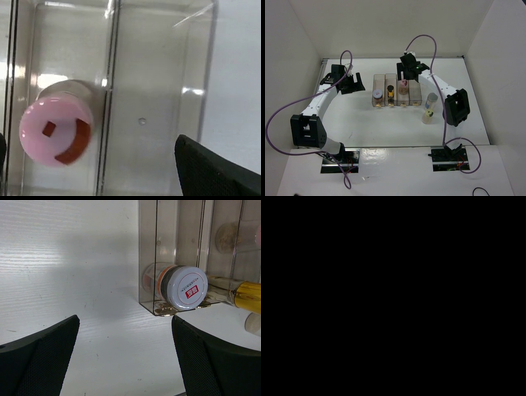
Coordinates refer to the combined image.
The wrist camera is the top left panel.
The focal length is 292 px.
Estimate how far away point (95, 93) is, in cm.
29.4
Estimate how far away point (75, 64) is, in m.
0.29
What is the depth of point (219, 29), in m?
0.29
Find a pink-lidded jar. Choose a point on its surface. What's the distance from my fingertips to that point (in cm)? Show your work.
Where the fingertips would meet: pixel (89, 140), depth: about 14.9 cm
Pink-lidded jar: pixel (56, 129), depth: about 18.6 cm
Ahead = object depth - fingertip depth = 18.6 - 14.9 = 3.7 cm
Right of the fingertips: about -2.3 cm
Down from the fingertips: about -0.2 cm
Total distance = sqrt(ahead^2 + right^2 + down^2) = sqrt(3.7^2 + (-2.3)^2 + (-0.2)^2) = 4.4 cm
